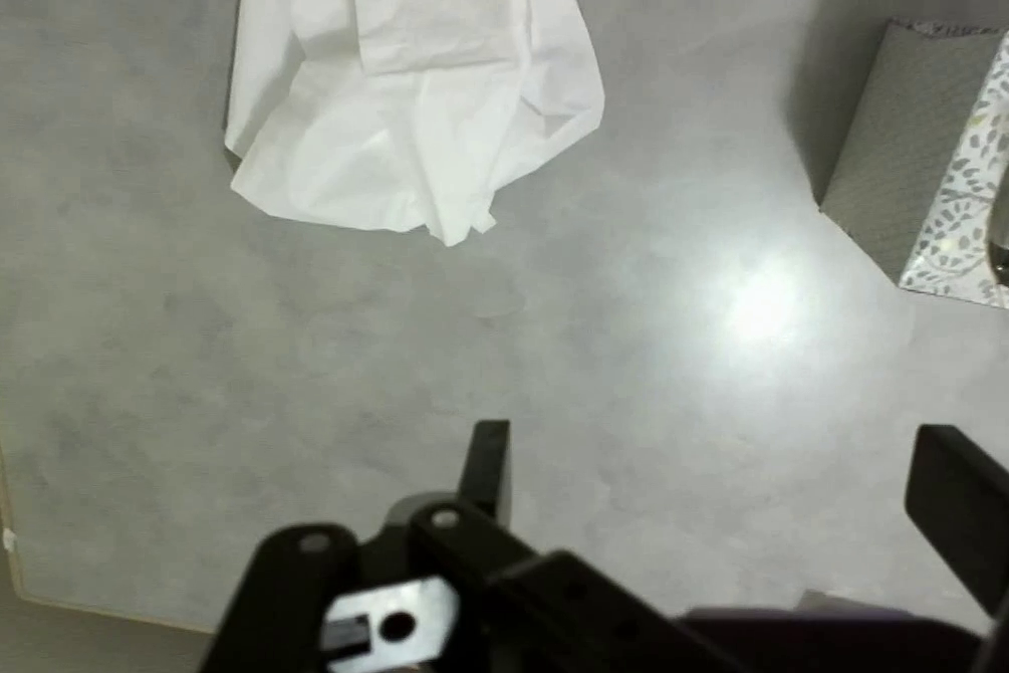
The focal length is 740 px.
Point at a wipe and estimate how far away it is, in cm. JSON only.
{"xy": [411, 101], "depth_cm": 38.9}
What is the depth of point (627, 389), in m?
0.519
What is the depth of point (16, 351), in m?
0.530
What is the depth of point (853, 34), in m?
0.411
